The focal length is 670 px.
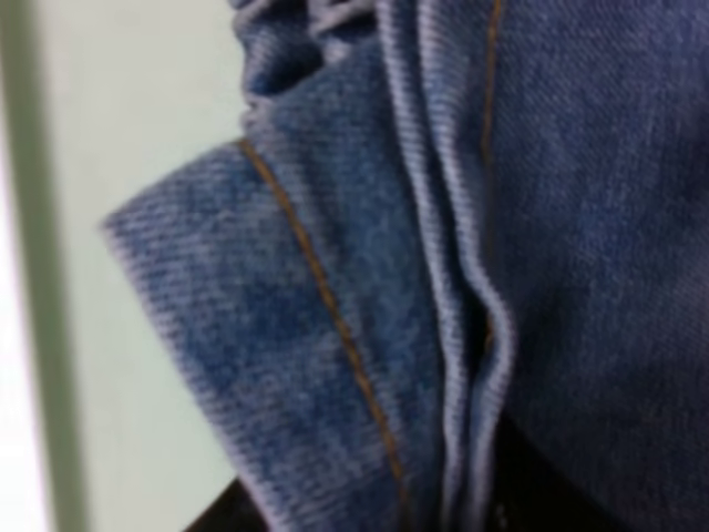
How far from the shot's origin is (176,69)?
0.163 m

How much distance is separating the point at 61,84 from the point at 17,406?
91mm

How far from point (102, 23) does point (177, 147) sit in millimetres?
33

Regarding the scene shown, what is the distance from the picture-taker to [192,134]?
0.547 feet

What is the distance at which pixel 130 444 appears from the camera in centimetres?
18.8

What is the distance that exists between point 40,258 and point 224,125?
0.198 ft

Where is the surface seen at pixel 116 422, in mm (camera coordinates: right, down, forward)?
(-65, 44, 187)

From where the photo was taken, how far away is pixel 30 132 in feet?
0.555

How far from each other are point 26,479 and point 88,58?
0.394 feet

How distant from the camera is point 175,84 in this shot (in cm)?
16.4

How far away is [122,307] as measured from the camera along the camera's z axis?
179 mm

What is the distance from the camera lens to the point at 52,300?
17.9 cm

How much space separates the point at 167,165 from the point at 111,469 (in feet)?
0.286

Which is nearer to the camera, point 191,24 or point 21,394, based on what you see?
point 191,24

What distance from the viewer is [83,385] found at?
184 millimetres

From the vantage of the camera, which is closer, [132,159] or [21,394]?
[132,159]

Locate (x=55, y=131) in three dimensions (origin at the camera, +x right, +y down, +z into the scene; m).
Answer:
(-0.074, -0.033, 0.169)

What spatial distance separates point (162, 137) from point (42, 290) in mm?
53

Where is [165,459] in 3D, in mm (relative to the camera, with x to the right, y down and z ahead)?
(-52, 55, 189)

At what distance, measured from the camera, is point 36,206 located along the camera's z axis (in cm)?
17.4
